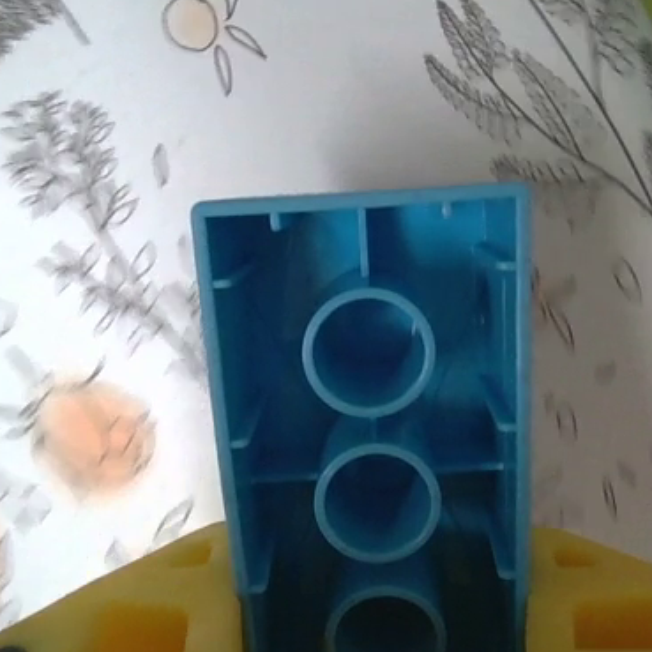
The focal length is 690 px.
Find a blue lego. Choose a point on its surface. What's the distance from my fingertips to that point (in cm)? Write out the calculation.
Where the fingertips would meet: at (383, 564), depth ≈ 9.3 cm
Blue lego: at (366, 315), depth ≈ 8.3 cm
Forward = object depth - fingertip depth = 8.3 - 9.3 = -1.0 cm
Right of the fingertips ≈ -0.2 cm
Down from the fingertips ≈ -3.4 cm
Straight-line distance = √(forward² + right² + down²) = √((-1.0)² + (-0.2)² + (-3.4)²) = 3.5 cm
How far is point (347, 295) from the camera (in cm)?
7.2
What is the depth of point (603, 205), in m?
0.103
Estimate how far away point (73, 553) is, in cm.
11.2
